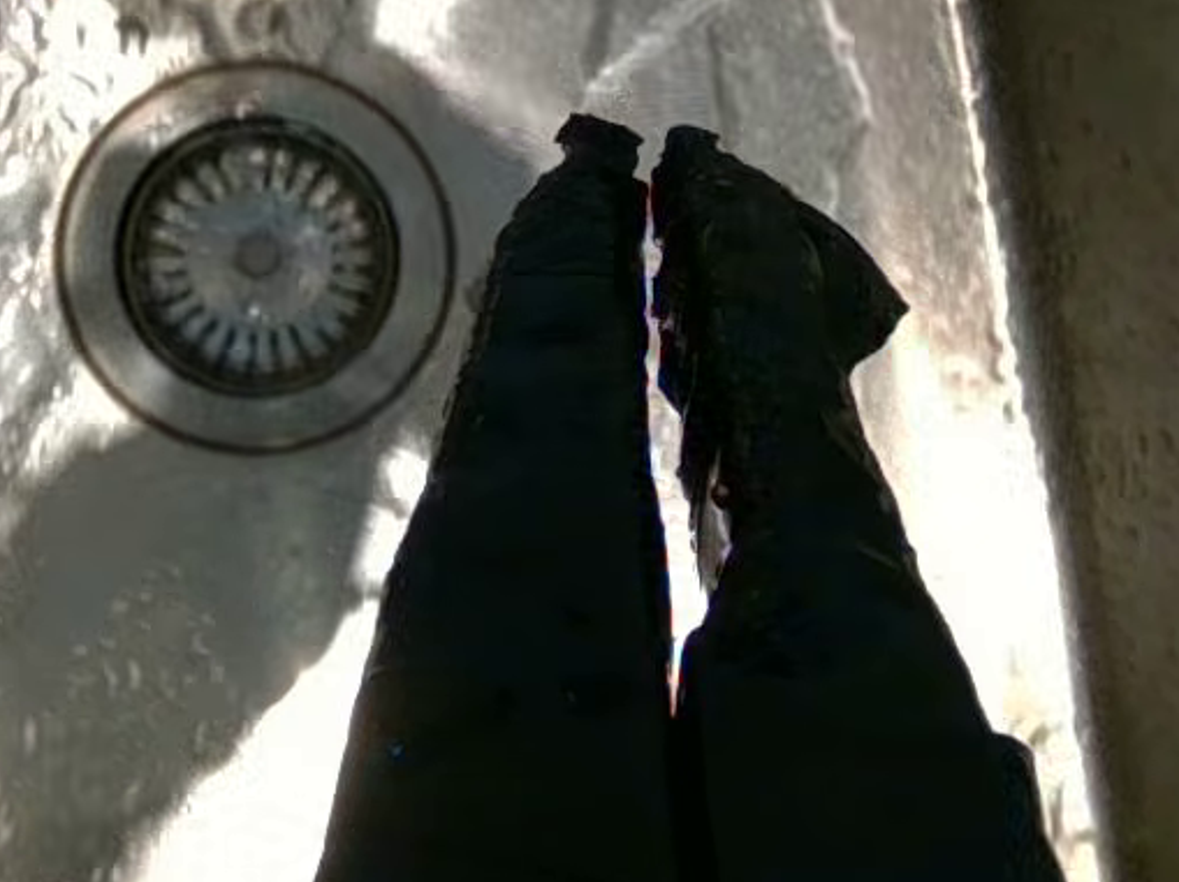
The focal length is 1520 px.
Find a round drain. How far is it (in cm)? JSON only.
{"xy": [253, 209], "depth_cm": 43.8}
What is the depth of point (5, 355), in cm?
42.8
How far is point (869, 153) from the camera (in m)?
0.455
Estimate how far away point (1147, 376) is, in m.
0.393
